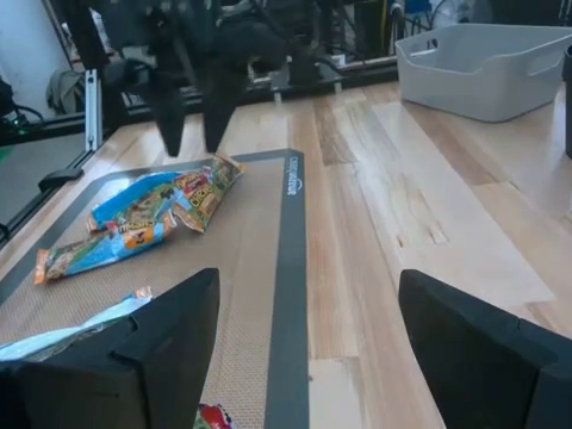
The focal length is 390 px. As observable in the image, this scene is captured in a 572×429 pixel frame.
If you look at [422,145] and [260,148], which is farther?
[260,148]

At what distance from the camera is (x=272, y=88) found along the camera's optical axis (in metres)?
0.697

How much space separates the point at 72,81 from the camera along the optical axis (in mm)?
3735

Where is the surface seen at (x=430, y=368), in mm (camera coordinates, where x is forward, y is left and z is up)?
(91, -34, -36)

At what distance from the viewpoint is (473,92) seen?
486mm

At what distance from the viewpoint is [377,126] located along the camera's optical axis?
0.537 metres

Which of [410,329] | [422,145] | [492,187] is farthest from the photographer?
[422,145]

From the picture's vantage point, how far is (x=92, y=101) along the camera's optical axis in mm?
663

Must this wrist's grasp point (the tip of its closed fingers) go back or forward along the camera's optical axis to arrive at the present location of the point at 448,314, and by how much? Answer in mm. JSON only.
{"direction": "back", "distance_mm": 26}

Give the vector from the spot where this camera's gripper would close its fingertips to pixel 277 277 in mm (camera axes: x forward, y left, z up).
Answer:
(201, 15, -31)

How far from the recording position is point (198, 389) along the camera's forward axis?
87 mm

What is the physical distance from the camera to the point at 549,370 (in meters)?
0.058

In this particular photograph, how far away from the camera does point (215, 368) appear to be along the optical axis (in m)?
0.246

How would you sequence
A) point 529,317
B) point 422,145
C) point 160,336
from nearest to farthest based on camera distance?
point 160,336
point 529,317
point 422,145

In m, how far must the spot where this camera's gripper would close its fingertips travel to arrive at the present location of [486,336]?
0.048

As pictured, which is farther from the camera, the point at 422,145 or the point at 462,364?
the point at 422,145

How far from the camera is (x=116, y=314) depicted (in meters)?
0.273

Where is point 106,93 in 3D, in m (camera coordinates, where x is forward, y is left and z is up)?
(0.699, 0.329, 0.222)

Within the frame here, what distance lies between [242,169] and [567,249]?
32.8 cm

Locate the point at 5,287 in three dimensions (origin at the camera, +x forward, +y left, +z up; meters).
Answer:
(0.352, 0.264, -0.069)

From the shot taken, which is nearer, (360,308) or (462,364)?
(462,364)

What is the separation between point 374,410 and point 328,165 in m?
0.300

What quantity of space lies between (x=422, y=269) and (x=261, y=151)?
29.6 centimetres

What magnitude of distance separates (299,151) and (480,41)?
1.127 feet

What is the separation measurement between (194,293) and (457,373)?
58 mm

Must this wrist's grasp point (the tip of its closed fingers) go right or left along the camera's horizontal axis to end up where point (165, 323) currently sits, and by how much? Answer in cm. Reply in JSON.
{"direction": "left", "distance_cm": 2.9}

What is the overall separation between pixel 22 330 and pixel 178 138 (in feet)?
0.719
